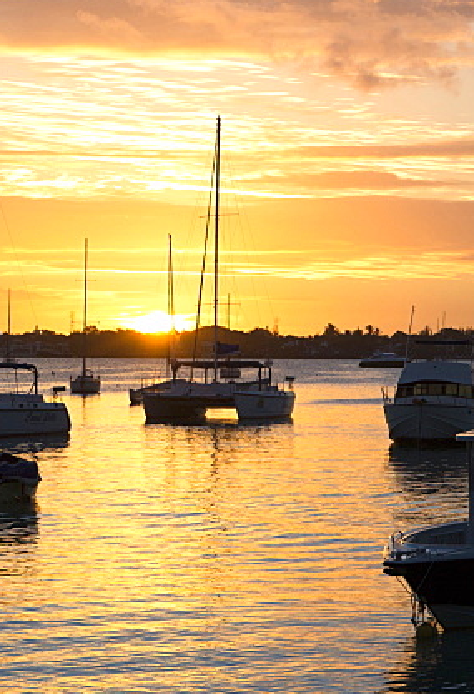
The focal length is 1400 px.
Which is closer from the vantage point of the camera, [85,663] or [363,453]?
[85,663]

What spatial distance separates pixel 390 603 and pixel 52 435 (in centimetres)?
5119

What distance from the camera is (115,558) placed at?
115ft

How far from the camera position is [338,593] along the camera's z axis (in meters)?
29.8

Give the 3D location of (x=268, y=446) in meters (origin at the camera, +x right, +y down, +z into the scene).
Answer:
(1.77, 5.69, 78.93)

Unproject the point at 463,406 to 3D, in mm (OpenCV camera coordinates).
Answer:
(11481, 3100, 71557)

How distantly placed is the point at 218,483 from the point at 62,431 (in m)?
24.7

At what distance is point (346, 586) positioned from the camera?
30.7 m

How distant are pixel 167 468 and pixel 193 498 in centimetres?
1376

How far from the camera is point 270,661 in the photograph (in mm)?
22827

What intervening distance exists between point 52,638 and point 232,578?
7.90 metres

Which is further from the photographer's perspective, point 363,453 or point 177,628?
point 363,453

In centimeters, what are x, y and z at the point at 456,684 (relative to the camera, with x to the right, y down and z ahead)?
(342, 528, 2177)

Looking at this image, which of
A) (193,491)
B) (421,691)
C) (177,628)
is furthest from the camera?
(193,491)

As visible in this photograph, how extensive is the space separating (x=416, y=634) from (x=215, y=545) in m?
13.2

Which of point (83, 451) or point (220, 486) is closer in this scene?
point (220, 486)

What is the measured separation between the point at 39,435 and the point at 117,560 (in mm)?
42206

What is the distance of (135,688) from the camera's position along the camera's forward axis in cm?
2072

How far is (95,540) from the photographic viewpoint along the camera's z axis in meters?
38.7

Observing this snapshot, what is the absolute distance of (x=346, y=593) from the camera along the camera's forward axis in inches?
1171

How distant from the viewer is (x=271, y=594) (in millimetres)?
29530

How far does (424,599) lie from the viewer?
24708 mm

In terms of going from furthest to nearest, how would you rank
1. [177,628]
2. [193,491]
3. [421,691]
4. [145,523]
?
[193,491]
[145,523]
[177,628]
[421,691]
